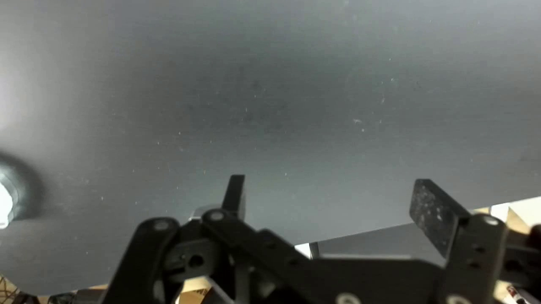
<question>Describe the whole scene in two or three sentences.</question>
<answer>A wide, dark grey surface with small pale specks fills most of the view, and a black two-fingered gripper reaches in from the bottom. At the left edge is part of a shiny, bright object with a dark shadow around it. Past the lower edge of the surface, some pale and tan things are partly visible.</answer>
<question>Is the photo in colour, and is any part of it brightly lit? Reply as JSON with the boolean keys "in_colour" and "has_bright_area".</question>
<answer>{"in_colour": true, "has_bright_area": true}</answer>
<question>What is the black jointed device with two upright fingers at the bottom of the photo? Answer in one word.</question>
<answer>Gripper</answer>
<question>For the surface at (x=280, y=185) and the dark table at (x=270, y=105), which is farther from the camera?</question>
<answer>surface at (x=280, y=185)</answer>
